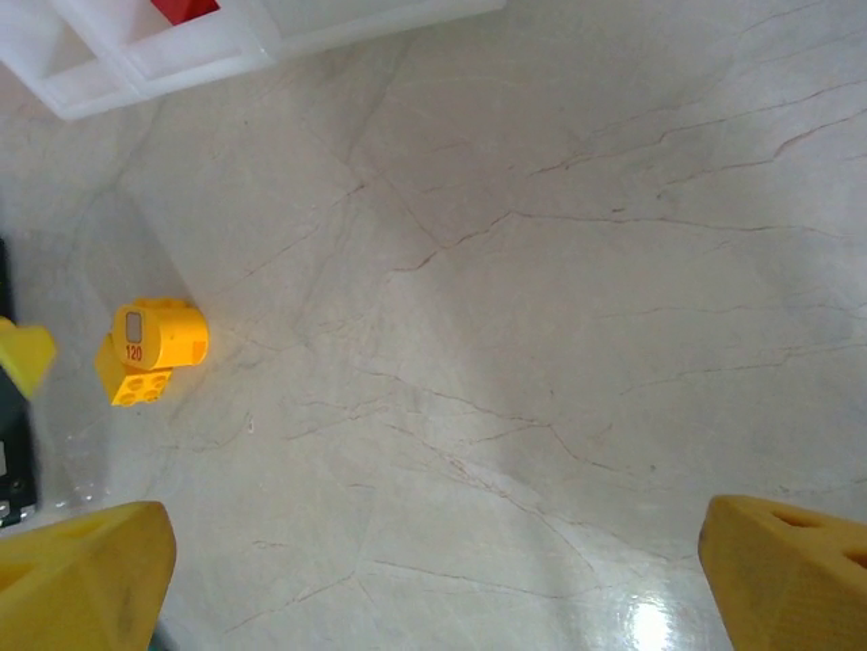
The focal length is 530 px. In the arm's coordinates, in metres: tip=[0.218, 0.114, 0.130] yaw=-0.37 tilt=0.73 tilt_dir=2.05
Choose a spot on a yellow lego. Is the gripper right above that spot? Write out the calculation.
Yellow lego: pixel (128, 385)
Spot straight below the gripper: (622, 421)
Gap right in the image: about -0.313 m
Gap up in the image: about -0.001 m
Image right, in the arm's axes = (cos(yaw), sin(yaw)) = (cos(-0.37), sin(-0.37)) = (0.932, -0.362)
Image up, in the arm's axes = (-sin(yaw), cos(yaw)) = (0.362, 0.932)
Move = gap right * image right + gap up * image up = -0.313 * (0.932, -0.362) + (-0.001) * (0.362, 0.932) = (-0.292, 0.112) m
New position = tip + move = (0.218, 0.114) + (-0.292, 0.112) = (-0.074, 0.226) m
Distance to move = sqrt((-0.292)^2 + 0.112^2) = 0.313 m
Lined up (within 0.02 m)? 0.313 >= 0.02, so no
